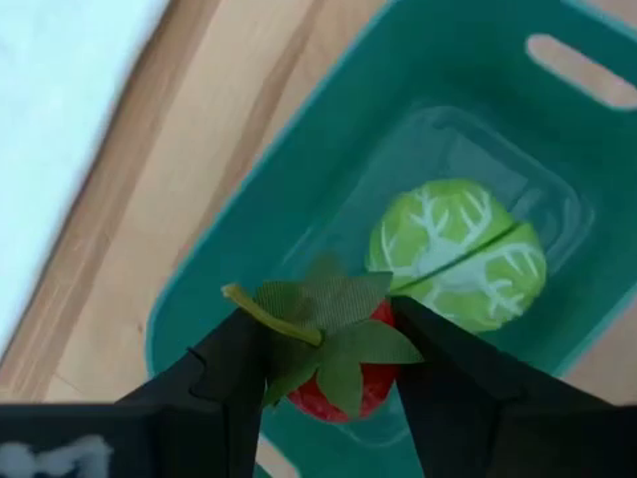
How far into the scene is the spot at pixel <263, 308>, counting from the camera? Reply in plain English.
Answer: The distance from the camera to the spot at pixel <263, 308> is 0.093 metres.
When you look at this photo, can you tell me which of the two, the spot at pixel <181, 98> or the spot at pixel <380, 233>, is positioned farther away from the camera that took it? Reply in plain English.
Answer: Of the two, the spot at pixel <181, 98> and the spot at pixel <380, 233>, the farther is the spot at pixel <181, 98>.
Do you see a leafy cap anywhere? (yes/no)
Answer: yes
